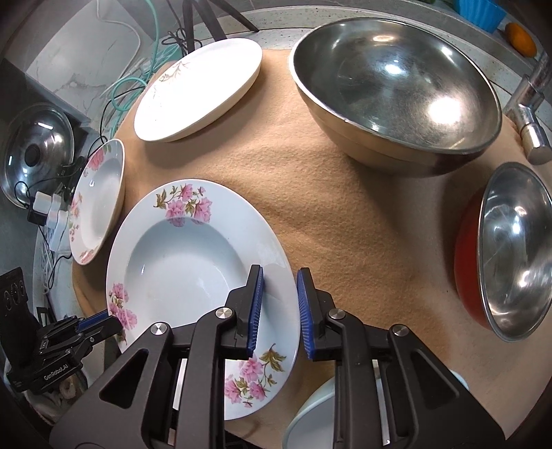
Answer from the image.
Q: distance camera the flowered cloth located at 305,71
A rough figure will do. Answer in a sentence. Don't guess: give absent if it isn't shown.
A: absent
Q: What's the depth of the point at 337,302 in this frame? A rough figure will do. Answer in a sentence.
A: The camera is separated from the point at 337,302 by 0.12 m.
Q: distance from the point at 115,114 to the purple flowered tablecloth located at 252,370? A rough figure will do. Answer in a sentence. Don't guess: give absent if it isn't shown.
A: absent
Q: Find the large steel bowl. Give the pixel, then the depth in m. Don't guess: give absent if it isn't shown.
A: 393,93, 0.12 m
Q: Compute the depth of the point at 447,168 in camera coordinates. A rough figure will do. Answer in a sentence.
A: The camera sees the point at 447,168 at a depth of 0.08 m.
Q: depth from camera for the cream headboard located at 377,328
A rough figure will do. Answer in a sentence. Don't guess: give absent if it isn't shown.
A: absent
